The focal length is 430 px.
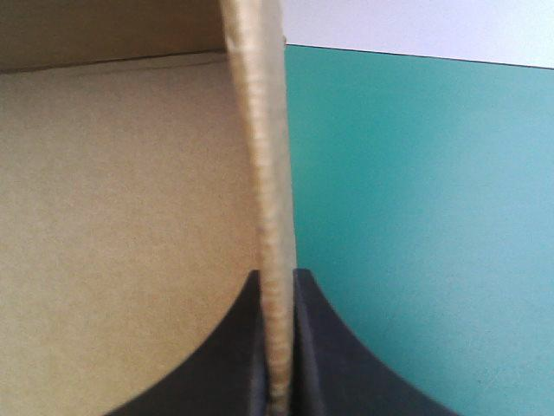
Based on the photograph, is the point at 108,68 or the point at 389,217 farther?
the point at 389,217

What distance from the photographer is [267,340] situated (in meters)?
0.08

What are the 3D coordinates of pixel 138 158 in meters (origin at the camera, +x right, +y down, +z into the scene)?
(-0.068, -0.015, 0.212)

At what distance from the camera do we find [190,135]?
0.21m

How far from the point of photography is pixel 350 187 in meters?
0.46

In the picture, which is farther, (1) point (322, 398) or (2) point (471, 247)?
(2) point (471, 247)

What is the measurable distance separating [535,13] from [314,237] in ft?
1.14

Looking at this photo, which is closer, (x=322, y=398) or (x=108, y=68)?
(x=322, y=398)

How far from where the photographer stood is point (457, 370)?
1.140ft

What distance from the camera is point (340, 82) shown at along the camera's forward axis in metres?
0.53

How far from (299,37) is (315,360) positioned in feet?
1.87

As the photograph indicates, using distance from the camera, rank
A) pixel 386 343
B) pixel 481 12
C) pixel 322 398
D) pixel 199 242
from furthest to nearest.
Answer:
1. pixel 481 12
2. pixel 386 343
3. pixel 199 242
4. pixel 322 398

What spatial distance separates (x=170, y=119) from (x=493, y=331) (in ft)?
1.01

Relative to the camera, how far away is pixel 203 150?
0.21 metres

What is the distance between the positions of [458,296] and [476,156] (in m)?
0.14

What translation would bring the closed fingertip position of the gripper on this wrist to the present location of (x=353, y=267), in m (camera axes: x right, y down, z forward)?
(0.074, 0.045, 0.295)

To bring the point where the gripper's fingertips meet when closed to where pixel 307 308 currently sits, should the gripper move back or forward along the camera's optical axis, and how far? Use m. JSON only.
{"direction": "back", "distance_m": 0.027}

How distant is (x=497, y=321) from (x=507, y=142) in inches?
6.81

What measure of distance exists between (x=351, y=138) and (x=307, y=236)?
12.5cm

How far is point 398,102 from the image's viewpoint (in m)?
0.49

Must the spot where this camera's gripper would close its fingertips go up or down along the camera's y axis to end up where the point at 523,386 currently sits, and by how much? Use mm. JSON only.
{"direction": "down", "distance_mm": 119}

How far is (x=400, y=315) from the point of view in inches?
15.04

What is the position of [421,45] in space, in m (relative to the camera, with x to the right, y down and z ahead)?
(0.173, -0.169, 0.511)

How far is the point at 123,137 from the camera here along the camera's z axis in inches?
8.40

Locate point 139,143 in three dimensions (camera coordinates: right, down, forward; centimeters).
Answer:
(-6.7, -2.2, 21.2)

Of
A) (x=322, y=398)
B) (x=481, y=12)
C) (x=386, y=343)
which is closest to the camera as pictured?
(x=322, y=398)

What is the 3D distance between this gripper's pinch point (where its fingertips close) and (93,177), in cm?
13.7
